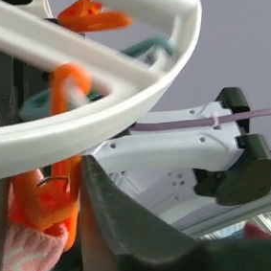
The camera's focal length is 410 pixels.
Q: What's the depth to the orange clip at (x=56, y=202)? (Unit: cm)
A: 14.0 cm from the camera.
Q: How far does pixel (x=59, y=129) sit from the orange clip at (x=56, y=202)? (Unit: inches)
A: I get 1.5 in.
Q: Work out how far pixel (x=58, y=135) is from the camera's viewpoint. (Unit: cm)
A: Maybe 11.3 cm.
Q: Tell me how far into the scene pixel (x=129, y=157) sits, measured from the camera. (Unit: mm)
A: Looks like 422 mm.
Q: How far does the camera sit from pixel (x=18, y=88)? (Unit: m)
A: Looks like 0.230 m.
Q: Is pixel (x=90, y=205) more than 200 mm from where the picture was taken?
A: No
